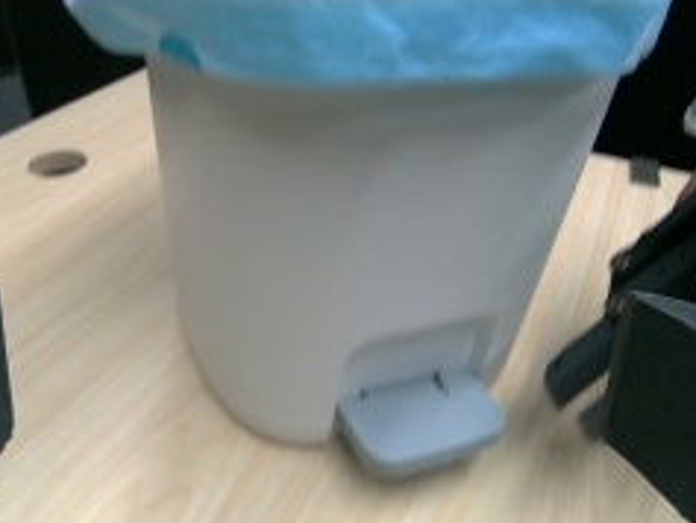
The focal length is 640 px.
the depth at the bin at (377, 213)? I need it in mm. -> 228 mm
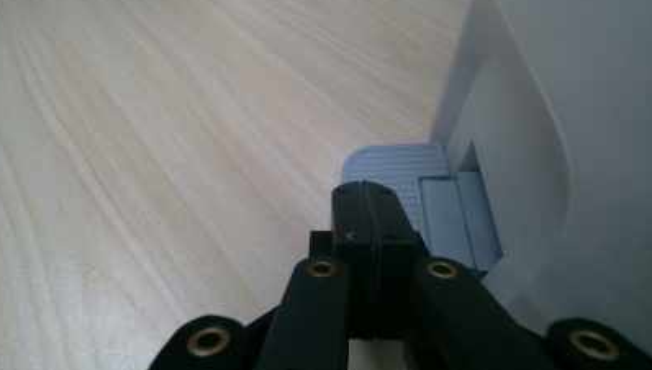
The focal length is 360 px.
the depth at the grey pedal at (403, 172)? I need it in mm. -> 126 mm
